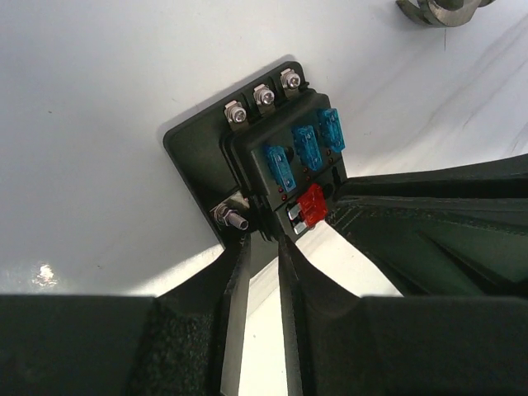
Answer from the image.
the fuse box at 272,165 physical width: 0.067 m
